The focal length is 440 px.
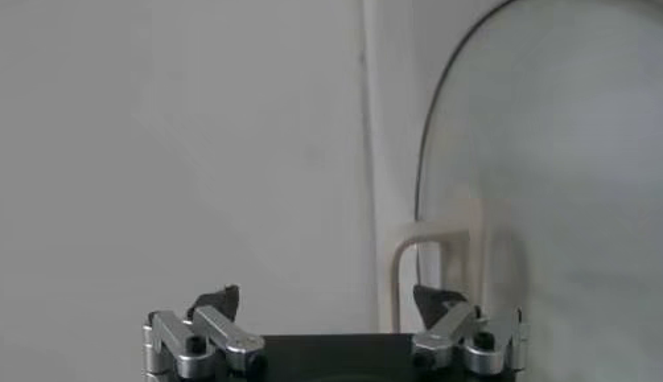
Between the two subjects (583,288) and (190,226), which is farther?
(190,226)

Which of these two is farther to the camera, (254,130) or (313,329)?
(313,329)

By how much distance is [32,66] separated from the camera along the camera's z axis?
48.2 cm

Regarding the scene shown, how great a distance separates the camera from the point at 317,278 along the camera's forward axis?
0.564 metres

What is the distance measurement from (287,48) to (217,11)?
0.092 meters

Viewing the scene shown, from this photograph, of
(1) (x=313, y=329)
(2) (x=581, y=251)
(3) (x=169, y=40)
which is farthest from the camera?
(1) (x=313, y=329)

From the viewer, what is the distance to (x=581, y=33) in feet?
0.568

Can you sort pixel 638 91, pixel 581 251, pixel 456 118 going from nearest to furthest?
pixel 638 91
pixel 581 251
pixel 456 118

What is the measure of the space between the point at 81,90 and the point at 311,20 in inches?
11.24

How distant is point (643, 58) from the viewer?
0.148 metres

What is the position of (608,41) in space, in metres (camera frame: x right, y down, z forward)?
(0.098, -0.053, 0.161)

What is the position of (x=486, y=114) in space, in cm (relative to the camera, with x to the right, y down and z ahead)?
(8.6, -4.2, 24.8)

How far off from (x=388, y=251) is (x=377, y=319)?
0.139 m

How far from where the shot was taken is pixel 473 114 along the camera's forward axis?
10.40 inches

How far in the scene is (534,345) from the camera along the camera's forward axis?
0.217 m

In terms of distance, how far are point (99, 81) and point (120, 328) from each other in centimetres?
30.7

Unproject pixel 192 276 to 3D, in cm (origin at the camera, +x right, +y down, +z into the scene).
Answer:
(-17.7, 10.9, 54.0)

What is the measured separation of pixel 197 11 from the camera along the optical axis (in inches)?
19.80

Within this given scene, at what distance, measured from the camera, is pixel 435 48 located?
0.318 m

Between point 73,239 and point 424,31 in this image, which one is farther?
point 73,239

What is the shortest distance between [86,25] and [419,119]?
39.9 centimetres

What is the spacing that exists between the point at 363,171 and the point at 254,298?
21.5 centimetres

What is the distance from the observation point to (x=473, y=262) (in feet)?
0.944
